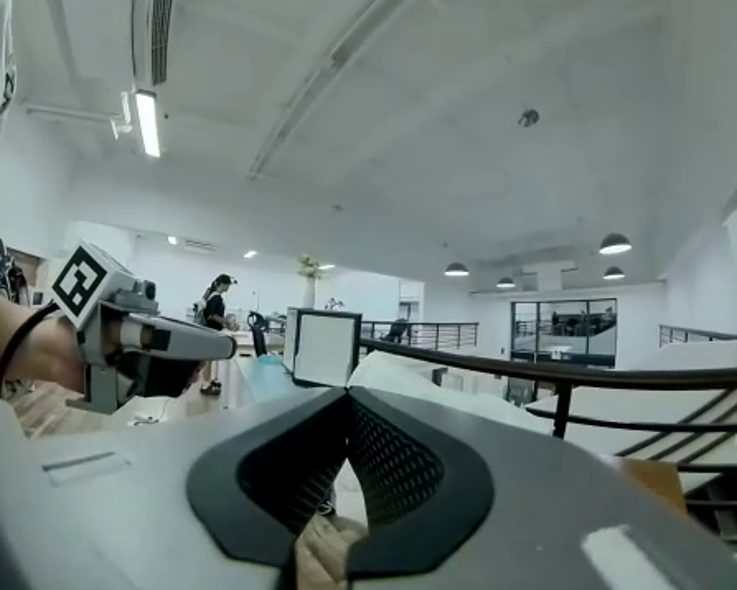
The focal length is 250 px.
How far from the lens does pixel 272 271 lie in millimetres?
6708

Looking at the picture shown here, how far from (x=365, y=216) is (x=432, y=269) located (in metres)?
2.193

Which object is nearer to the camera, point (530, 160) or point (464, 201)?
point (530, 160)

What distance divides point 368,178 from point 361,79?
2.089 meters

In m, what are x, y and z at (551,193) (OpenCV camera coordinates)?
(3.468, -1.809, 3.901)

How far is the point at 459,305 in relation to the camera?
6522 millimetres

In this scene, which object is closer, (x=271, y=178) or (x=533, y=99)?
(x=533, y=99)

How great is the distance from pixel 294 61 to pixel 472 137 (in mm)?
2470

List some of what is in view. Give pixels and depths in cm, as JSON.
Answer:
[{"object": "jacket", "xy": [391, 368], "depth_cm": 45.6}]

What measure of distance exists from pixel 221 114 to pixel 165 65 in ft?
4.743

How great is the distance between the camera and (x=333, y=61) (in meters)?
1.654

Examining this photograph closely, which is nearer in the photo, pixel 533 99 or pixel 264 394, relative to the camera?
pixel 264 394

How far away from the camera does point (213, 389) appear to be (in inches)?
111.98

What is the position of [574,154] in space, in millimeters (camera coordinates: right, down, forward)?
(3118, -1995, 2793)

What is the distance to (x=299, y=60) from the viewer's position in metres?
1.702

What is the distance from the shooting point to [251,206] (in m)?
4.180

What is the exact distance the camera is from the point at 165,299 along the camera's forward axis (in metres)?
6.166

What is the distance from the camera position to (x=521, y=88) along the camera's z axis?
197.2 centimetres
